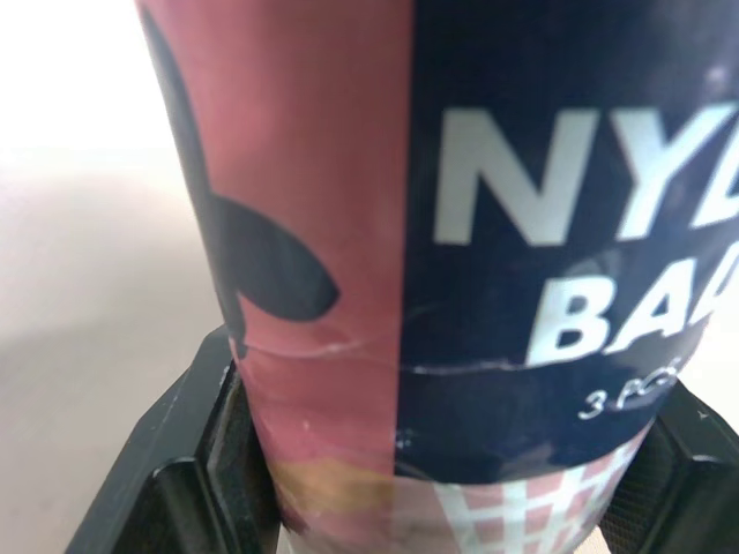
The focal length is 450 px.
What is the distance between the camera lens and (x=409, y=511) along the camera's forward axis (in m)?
0.056

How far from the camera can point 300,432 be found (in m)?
0.056

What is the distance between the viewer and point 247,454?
0.062 m

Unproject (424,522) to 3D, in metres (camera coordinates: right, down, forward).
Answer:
(0.007, 0.030, 0.056)

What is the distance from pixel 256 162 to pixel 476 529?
0.167ft

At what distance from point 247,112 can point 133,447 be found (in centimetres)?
4.4

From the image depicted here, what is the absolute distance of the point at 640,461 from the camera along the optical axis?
0.208 ft

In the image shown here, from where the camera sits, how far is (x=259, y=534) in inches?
2.55

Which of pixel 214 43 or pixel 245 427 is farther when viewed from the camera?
pixel 245 427

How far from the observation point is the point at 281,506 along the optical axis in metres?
0.067

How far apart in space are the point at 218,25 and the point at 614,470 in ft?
0.227

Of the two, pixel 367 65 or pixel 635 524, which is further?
pixel 635 524

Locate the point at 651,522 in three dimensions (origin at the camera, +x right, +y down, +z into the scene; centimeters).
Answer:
(3.8, 3.3, 6.2)

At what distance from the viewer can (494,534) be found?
0.190ft

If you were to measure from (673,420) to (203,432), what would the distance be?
6.2 cm

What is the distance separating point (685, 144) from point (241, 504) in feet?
0.214

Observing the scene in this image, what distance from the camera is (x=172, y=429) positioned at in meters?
0.058

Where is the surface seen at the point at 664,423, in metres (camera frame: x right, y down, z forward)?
(0.039, 0.019, 0.061)

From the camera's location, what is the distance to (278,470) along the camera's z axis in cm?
6.2

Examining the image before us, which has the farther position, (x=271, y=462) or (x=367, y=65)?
(x=271, y=462)

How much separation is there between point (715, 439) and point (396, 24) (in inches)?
2.46
